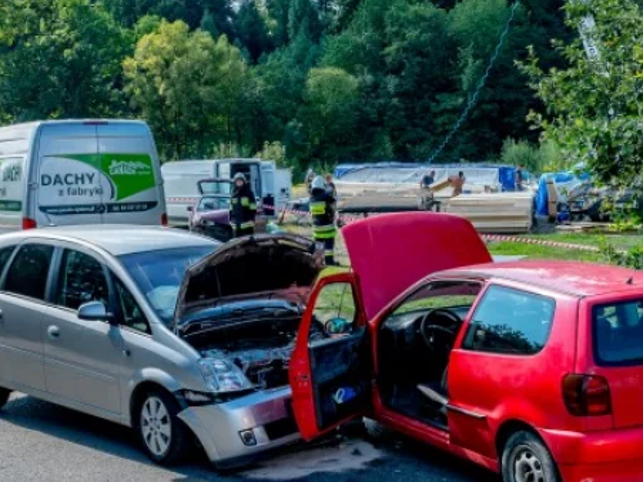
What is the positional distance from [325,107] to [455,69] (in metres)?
11.3

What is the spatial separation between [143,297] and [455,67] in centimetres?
6980

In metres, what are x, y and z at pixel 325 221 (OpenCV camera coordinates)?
(0.07, -0.36, 17.76)

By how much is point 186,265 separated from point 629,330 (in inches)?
140

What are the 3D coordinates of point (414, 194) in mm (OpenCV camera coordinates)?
(2896, -1465, 30136)

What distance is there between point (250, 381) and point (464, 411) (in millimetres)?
1555

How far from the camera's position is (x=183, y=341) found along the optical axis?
23.0 ft

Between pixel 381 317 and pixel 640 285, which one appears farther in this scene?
pixel 381 317

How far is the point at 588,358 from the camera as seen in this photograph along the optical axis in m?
5.64

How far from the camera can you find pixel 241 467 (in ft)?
23.3

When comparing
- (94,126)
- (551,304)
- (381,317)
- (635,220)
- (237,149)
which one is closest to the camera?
(551,304)

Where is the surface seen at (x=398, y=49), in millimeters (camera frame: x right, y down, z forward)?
(6024, -15036, 74595)

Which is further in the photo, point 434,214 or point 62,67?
point 62,67

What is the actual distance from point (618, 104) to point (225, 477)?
5.89m

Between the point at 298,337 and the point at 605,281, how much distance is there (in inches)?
81.9

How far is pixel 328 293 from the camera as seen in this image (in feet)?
25.8

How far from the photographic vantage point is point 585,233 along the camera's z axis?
24.9 metres

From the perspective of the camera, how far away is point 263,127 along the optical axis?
68893mm

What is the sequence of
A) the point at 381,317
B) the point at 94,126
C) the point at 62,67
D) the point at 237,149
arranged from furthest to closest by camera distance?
1. the point at 237,149
2. the point at 62,67
3. the point at 94,126
4. the point at 381,317

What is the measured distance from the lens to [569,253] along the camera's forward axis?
62.3 feet

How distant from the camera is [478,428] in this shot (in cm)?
632

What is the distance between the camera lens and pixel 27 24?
49.8m

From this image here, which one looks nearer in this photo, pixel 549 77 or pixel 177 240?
pixel 177 240
